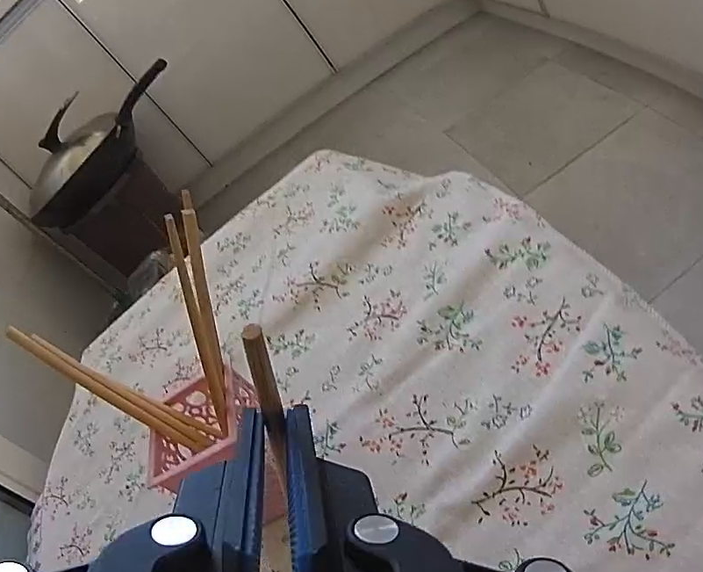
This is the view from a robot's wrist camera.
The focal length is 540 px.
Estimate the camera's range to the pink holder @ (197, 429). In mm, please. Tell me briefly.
Around 366 millimetres.
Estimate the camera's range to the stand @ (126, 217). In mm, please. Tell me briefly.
Around 1076 millimetres.
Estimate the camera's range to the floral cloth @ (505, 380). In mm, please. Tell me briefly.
Around 355 millimetres.
